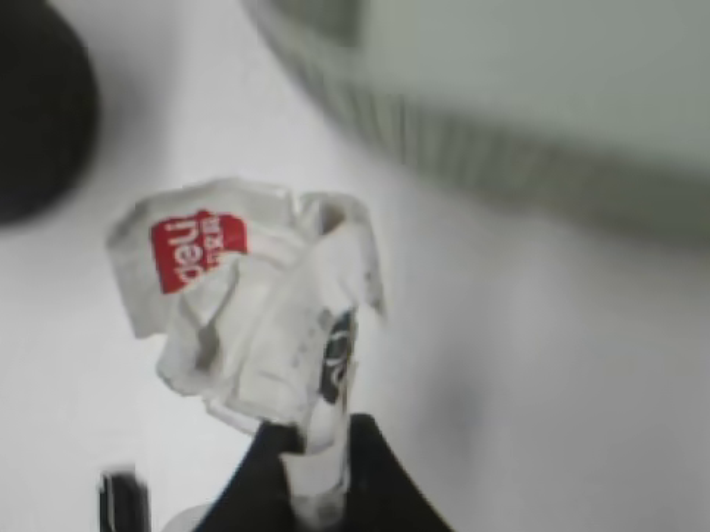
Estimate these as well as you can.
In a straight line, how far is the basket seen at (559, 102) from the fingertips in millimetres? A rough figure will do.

approx. 147 millimeters

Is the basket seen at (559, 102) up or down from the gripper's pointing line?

up

